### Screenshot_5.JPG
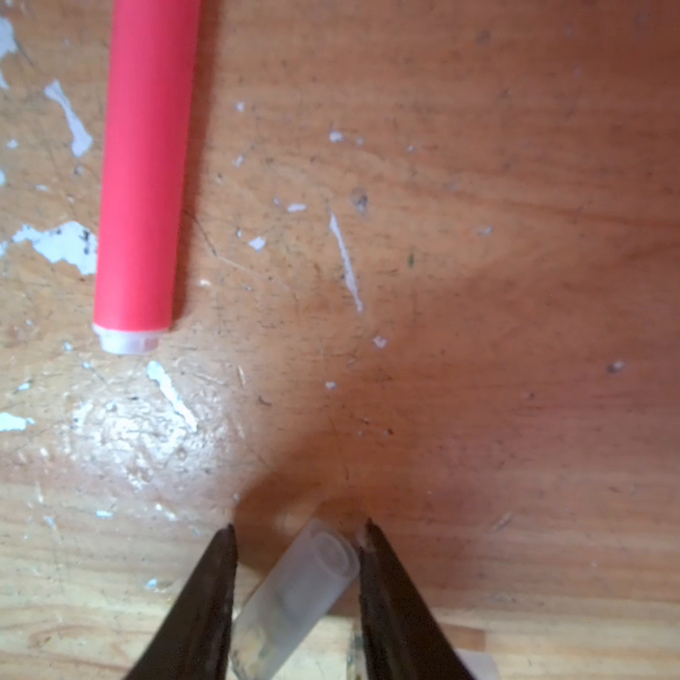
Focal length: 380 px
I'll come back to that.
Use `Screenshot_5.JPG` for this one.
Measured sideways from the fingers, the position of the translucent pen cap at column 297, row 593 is 0.001 metres to the right.
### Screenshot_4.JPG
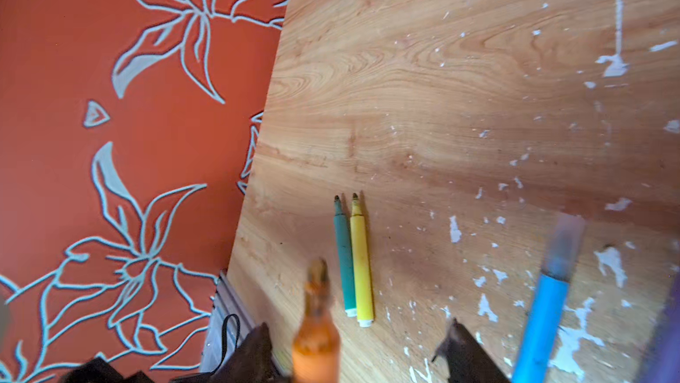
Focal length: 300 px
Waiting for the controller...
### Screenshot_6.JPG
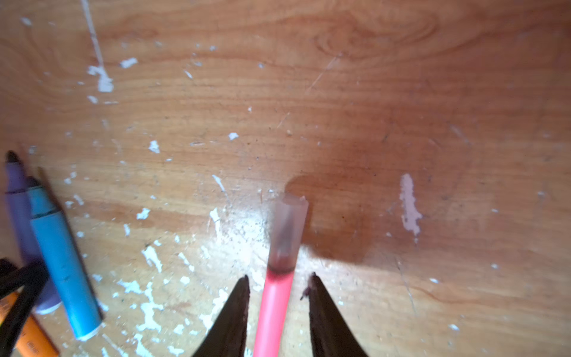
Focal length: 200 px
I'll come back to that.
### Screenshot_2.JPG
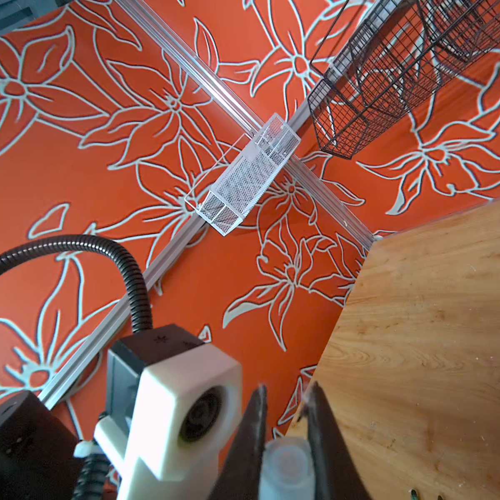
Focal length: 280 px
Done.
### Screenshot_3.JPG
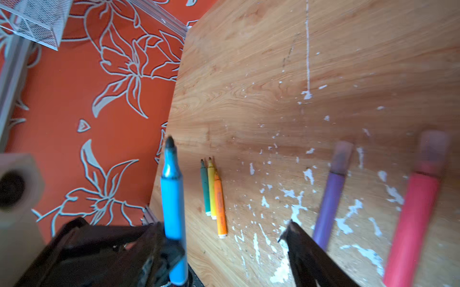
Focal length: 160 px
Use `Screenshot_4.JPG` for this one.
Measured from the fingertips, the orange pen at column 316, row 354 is 0.015 metres away.
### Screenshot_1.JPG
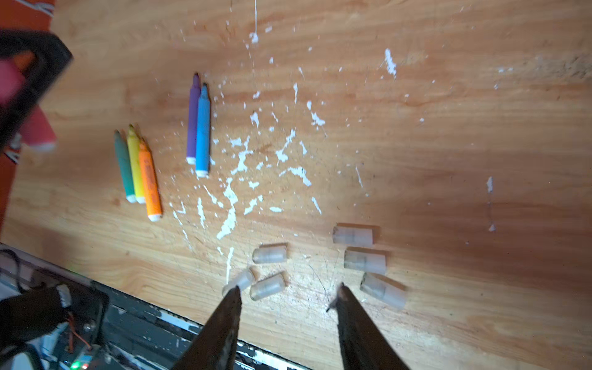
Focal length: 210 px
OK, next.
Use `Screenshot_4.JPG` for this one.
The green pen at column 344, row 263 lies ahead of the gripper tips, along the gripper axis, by 0.176 metres.
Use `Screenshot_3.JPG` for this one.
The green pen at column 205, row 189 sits 0.270 metres from the gripper's fingertips.
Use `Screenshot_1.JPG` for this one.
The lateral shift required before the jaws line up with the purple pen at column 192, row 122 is 0.128 metres to the left.
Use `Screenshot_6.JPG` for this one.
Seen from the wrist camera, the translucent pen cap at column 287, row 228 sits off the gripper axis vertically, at 0.020 metres up.
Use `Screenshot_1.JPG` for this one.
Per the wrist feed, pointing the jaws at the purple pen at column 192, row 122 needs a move up.
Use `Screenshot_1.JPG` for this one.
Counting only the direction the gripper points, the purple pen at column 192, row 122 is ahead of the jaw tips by 0.222 metres.
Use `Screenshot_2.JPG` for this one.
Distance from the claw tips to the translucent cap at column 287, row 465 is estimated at 0.031 metres.
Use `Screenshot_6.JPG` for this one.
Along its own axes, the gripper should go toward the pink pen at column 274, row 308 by 0.001 metres to the left and 0.018 metres down.
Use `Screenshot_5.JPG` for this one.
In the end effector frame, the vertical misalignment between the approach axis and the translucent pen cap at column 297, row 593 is 0.006 metres down.
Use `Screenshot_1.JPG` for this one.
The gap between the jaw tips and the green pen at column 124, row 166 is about 0.336 metres.
